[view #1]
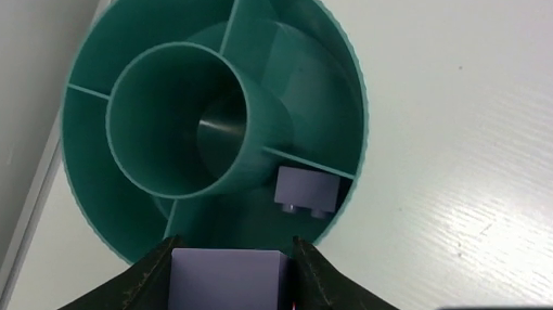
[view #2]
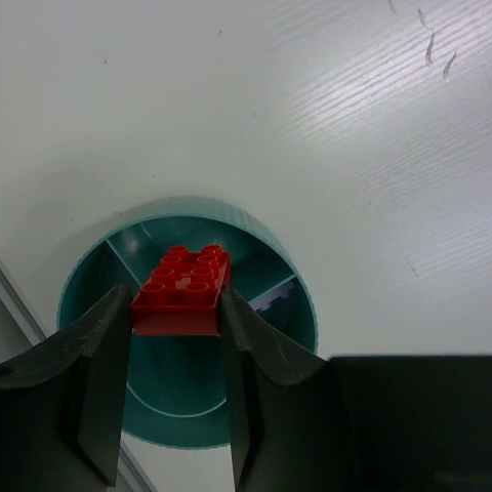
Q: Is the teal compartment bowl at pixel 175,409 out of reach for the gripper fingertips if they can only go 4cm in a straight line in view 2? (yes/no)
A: yes
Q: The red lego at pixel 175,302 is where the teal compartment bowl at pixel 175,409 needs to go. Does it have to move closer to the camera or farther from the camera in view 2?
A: closer
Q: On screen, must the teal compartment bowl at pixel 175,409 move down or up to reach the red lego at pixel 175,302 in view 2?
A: up
